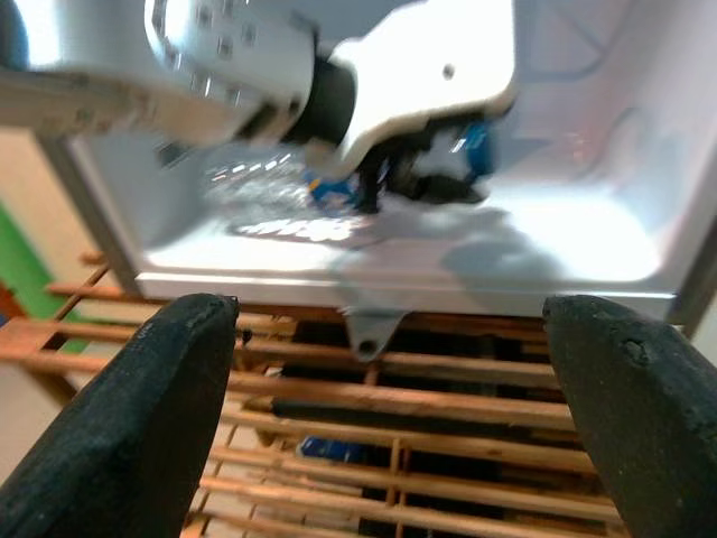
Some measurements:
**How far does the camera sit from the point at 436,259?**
0.293 meters

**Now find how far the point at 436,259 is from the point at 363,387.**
0.099 meters

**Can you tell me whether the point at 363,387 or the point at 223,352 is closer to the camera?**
The point at 223,352

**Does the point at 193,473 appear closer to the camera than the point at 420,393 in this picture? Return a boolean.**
True

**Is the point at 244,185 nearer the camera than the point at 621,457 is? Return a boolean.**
False

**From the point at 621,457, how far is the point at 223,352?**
0.072 meters

